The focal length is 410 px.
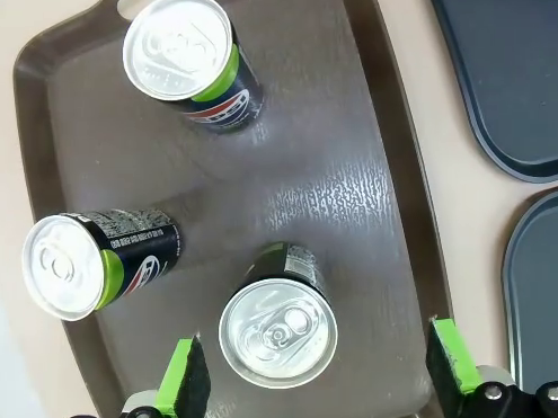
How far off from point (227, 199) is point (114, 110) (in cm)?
11.3

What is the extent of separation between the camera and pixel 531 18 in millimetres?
261

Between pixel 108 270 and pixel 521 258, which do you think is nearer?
pixel 108 270

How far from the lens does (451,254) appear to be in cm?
28.1

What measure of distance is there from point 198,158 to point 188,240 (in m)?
0.060

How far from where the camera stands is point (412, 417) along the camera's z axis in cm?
28.8

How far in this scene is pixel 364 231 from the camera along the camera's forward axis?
11.16 inches

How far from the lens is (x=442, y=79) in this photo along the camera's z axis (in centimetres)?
27.3

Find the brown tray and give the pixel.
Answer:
[318,165]

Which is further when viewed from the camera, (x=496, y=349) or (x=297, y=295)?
(x=496, y=349)

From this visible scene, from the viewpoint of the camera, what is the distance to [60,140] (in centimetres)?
29.7

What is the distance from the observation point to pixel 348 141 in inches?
11.03

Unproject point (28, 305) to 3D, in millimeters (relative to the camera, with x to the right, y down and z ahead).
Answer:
(-226, 86, 313)

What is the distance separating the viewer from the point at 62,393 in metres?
0.318

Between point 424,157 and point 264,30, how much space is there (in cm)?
14.8

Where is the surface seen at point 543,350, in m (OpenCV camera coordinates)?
(0.222, 0.120, 0.279)

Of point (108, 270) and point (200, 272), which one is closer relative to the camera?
point (108, 270)

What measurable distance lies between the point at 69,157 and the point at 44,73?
3.03 inches
